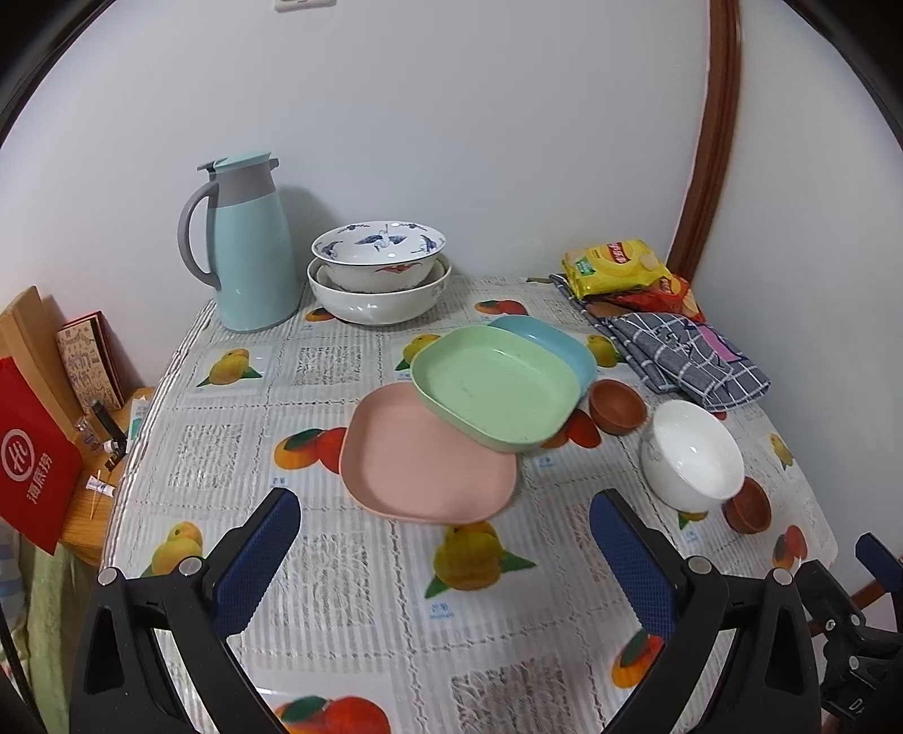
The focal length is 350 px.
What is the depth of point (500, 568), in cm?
23.8
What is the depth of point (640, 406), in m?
0.341
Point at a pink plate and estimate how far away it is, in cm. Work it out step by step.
Pixel: (426, 461)
Opposite edges: (351, 420), (492, 517)
Size in the image = √((492 - 351)² + (517 - 420)²) = 171 px
Physical size ≈ 14.5 cm
Depth = focal length × physical size / size in the image = 350 × 14.5 / 171 = 29.7 cm
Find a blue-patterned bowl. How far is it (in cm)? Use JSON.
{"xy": [378, 248], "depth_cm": 50.1}
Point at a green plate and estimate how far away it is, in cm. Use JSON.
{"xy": [497, 387], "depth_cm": 33.3}
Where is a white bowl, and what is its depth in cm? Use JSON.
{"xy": [691, 451], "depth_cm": 30.4}
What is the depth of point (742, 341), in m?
0.527
